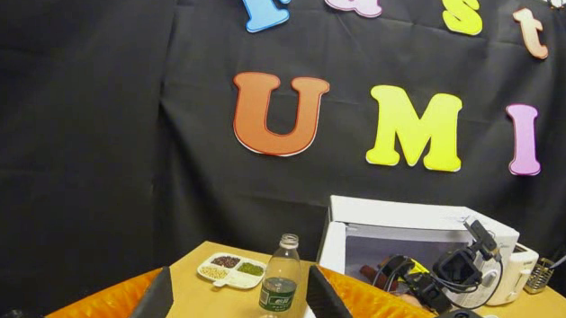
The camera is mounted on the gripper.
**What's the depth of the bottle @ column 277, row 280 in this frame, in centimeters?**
roughly 43 cm

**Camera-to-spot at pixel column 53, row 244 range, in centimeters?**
roughly 57 cm

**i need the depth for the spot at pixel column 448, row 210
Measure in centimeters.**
roughly 63 cm

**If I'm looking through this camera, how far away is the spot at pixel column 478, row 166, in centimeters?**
roughly 82 cm

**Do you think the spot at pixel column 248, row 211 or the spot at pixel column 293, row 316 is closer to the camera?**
the spot at pixel column 293, row 316

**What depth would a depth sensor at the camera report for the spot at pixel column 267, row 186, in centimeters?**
roughly 89 cm

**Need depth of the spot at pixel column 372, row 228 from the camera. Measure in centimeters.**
roughly 48 cm

